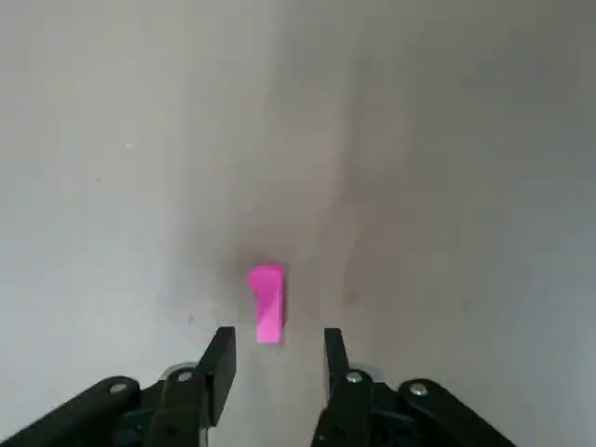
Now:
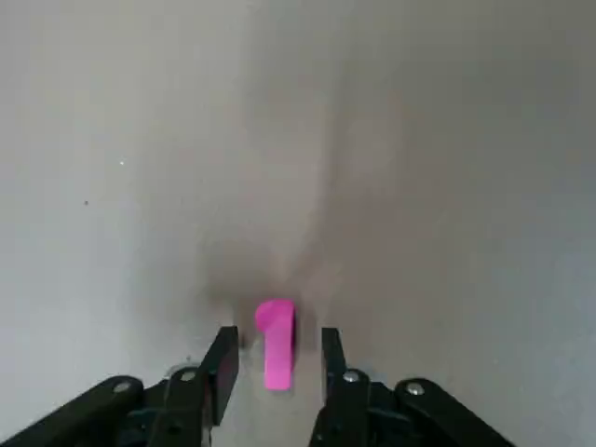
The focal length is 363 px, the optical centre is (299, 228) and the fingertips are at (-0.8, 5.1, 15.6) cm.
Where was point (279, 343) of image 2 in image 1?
[270, 301]
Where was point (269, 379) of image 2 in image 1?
[261, 333]
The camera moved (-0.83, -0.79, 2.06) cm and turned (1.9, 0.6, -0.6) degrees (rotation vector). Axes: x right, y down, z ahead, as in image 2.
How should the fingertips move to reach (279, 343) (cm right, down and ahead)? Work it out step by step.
In image 1: (270, 301)
Lens distortion: small
Without the rotation = (270, 301) rotated by (-1.9, -0.6, 0.6) degrees = (265, 313)
Disparity in y = 313 − 343 = -30 px
Pixels from centre = 313 − 228 = 85 px
Depth = (focal length × move down − pixels from centre × move ahead) / disparity = (363 × (-0.79) − 85 × 2.06) / (-30) = (-286.77 − 175.1) / (-30) = -461.87 / (-30) = 15.4 cm
Right of the camera = (x − centre x) × depth / focal length = (279 − 299) × 15.4 / 363 = -0.8 cm
Down from the camera = (y − centre y) × depth / focal length = (343 − 228) × 15.4 / 363 = 4.9 cm
Offset = (right, down, depth) − fingertips = (-0.8, 4.9, 15.4) − (-0.8, 5.1, 15.6) = (0.0, -0.2, -0.2) cm
Between the fingers? yes
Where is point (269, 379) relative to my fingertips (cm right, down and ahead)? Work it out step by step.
In image 1: (261, 333)
Lens distortion: small
Without the rotation = (261, 333) rotated by (-1.9, -0.6, 0.6) degrees = (256, 346)
Disparity in y = 346 − 379 = -33 px
Pixels from centre = 346 − 228 = 118 px
Depth = (focal length × move down − pixels from centre × move ahead) / disparity = (363 × (-0.79) − 118 × 2.06) / (-33) = (-286.77 − 243.08) / (-33) = -529.85 / (-33) = 16.1 cm
Right of the camera = (x − centre x) × depth / focal length = (269 − 299) × 16.1 / 363 = -1.3 cm
Down from the camera = (y − centre y) × depth / focal length = (379 − 228) × 16.1 / 363 = 6.7 cm
Offset = (right, down, depth) − fingertips = (-1.3, 6.7, 16.1) − (-0.8, 5.1, 15.6) = (-0.5, 1.6, 0.5) cm
Between the fingers? maybe
